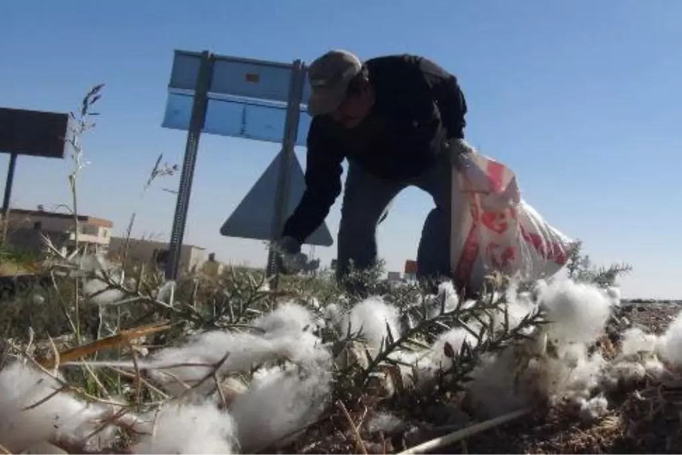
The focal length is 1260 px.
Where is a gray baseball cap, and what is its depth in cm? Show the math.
Position in the image: (331, 80)
Edge pixels: (312, 114), (346, 50)
Size in the image = sqrt((346 - 312)**2 + (114 - 50)**2) = 72 px
True size ~ 27.4 cm
Depth = focal length * true size / size in the image = 1260 * 27.4 / 72 = 479.5 cm
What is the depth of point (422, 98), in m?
4.986
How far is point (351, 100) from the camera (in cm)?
480.5
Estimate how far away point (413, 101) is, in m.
4.971
